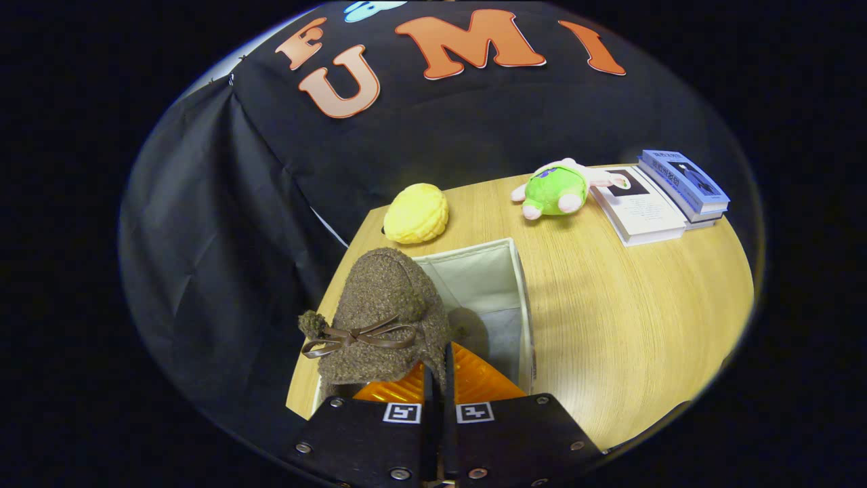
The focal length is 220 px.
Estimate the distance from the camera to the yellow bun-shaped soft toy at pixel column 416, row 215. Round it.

roughly 0.47 meters

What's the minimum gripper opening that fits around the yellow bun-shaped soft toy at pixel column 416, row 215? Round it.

roughly 0.14 meters

